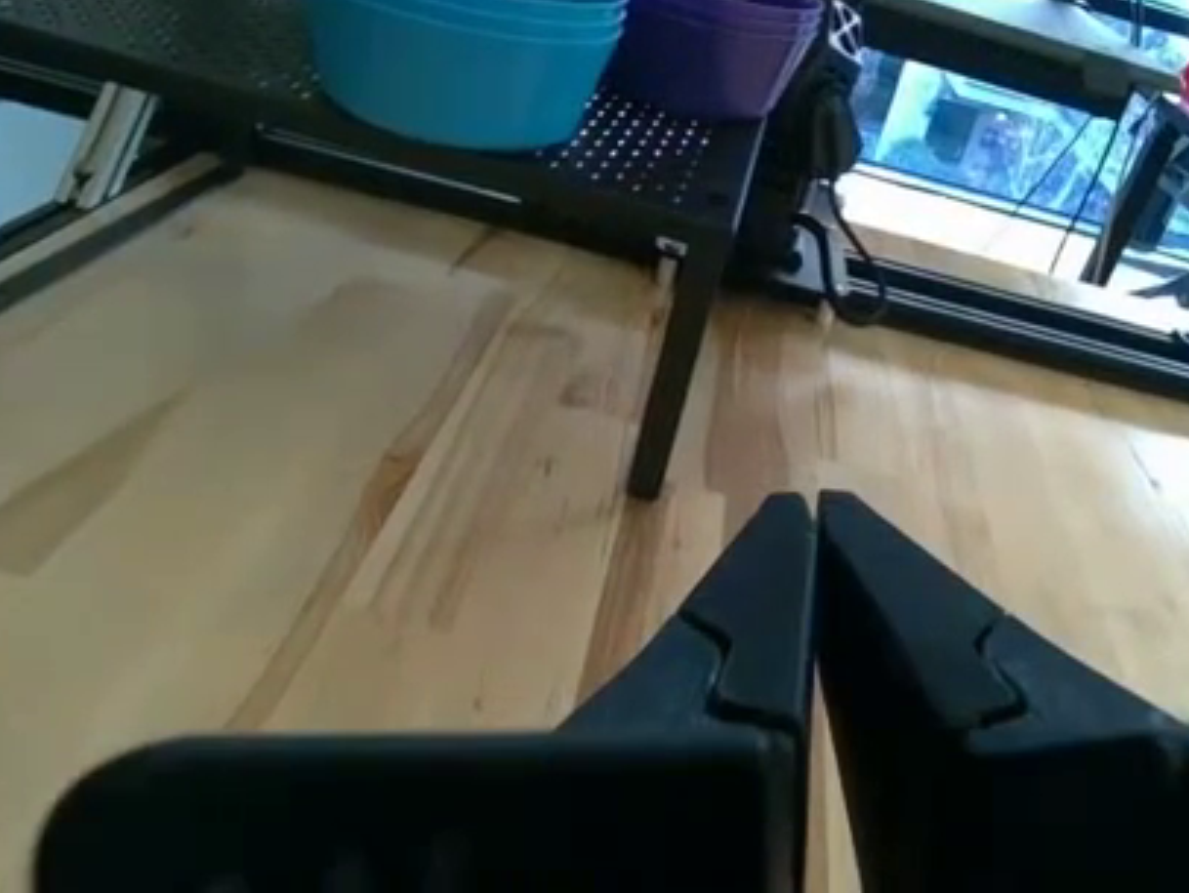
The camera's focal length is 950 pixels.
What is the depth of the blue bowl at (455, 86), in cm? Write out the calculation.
Actual size ≈ 9.5 cm
Edge pixels: (315, 47), (588, 102)
Size in pixels = √((588 − 315)² + (102 − 47)²) = 278 px
Distance = focal length × actual size ÷ size in pixels = 950 × 9.5 ÷ 278 = 32.5 cm
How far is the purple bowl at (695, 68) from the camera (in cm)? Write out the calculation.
Actual size ≈ 4.0 cm
Edge pixels: (703, 116), (716, 29)
Size in pixels = √((716 − 703)² + (116 − 29)²) = 88 px
Distance = focal length × actual size ÷ size in pixels = 950 × 4.0 ÷ 88 = 43.2 cm
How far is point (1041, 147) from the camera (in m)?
3.310
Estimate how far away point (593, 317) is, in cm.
54.8
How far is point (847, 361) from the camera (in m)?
0.583
